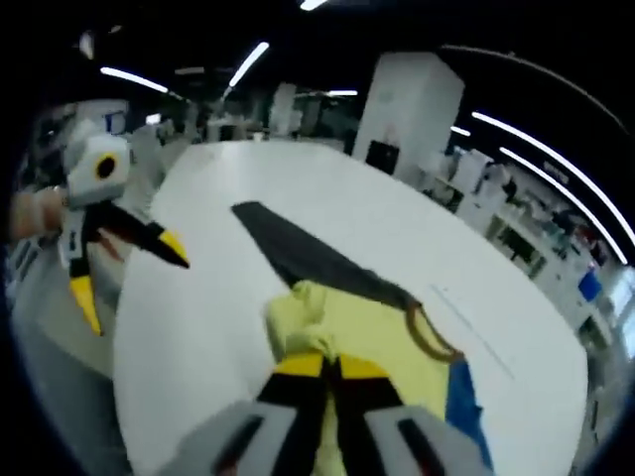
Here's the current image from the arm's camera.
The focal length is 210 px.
The brown-trimmed neckline at pixel 429,337 appears at a camera distance of 28 centimetres.
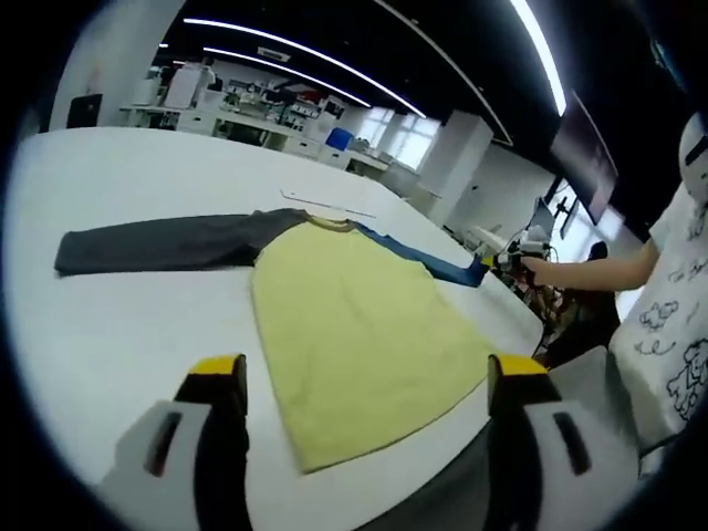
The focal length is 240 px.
The surface at 413,273 appears at a camera distance of 47 centimetres.
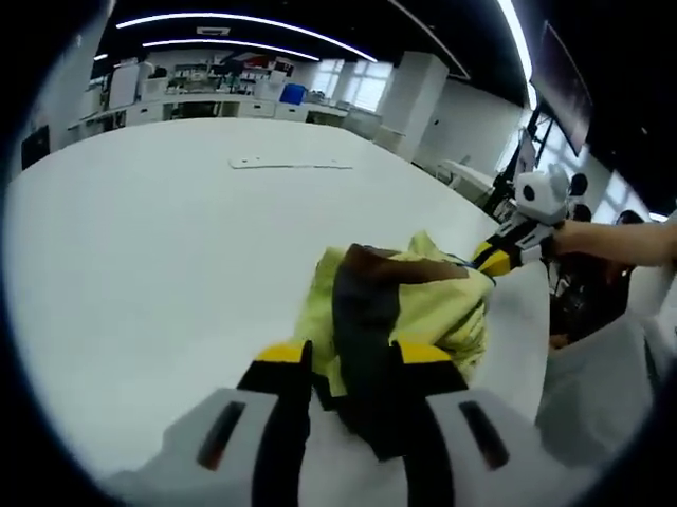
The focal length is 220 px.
The surface at 328,192 appears at a camera distance of 38 centimetres.
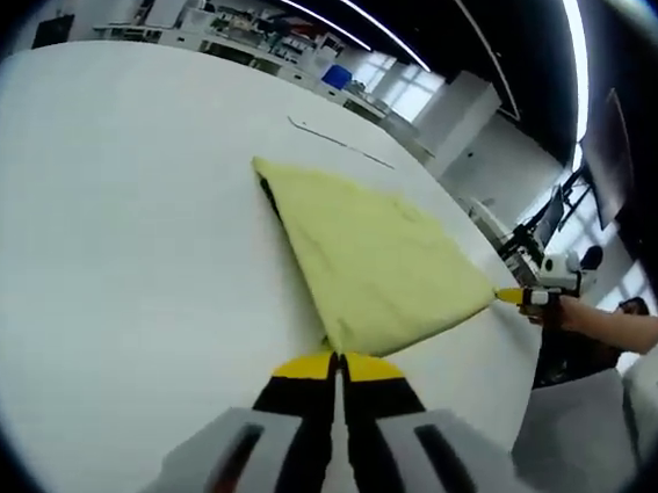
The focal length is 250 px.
The folded yellow garment at pixel 370,251 appears at a camera distance of 23 centimetres.
